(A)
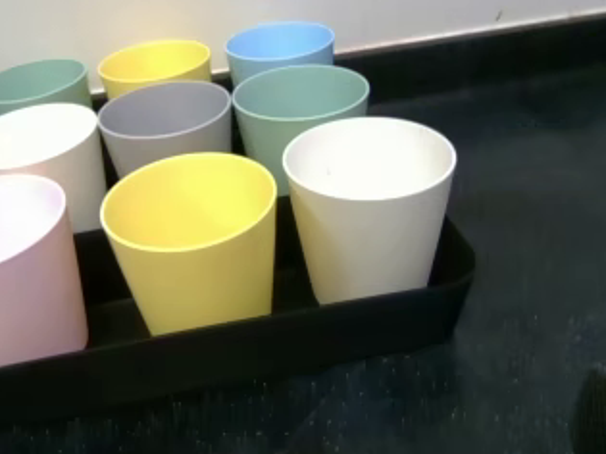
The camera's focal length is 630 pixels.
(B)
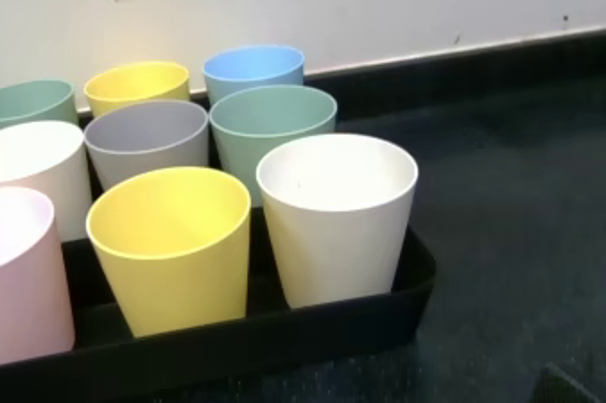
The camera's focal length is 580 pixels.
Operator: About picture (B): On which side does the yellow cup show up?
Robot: left
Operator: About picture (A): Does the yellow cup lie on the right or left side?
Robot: left
